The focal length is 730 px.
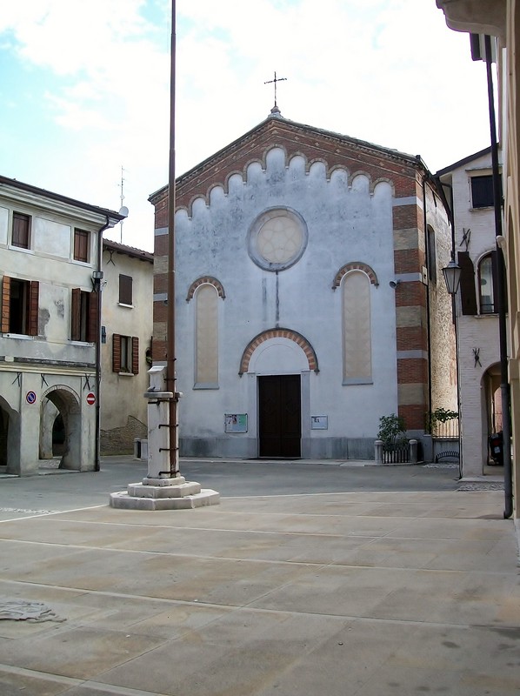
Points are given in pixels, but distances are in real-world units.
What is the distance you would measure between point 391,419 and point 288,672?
20.4 m

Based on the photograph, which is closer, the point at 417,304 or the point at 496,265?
the point at 496,265

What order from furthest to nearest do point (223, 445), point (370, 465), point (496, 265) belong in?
point (223, 445), point (370, 465), point (496, 265)

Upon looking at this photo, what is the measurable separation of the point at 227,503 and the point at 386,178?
16183mm

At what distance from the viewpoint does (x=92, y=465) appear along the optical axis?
23328mm

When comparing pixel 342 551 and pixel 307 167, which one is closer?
pixel 342 551

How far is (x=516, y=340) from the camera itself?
8062mm

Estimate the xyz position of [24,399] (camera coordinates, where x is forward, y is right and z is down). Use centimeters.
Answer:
(2133, -686, 151)

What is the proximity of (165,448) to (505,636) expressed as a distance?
908 centimetres

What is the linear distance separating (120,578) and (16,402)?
49.5 ft

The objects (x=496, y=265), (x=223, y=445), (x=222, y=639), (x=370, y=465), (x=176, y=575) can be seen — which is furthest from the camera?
(x=223, y=445)

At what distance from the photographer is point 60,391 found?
23.0m

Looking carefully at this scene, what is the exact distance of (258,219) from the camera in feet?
92.7

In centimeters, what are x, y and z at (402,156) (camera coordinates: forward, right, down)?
(2577, 501, -676)

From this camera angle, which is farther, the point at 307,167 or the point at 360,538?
the point at 307,167

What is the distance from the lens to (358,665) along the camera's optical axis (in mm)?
4496

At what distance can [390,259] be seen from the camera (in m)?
25.7

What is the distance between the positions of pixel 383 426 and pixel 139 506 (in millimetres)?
13273

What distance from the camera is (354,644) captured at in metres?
4.92

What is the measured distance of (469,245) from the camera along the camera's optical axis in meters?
18.8

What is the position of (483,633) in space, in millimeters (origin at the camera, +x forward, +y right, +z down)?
(5039, 1537, 1969)

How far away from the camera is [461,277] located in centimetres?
1836

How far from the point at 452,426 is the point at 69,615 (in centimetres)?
2229
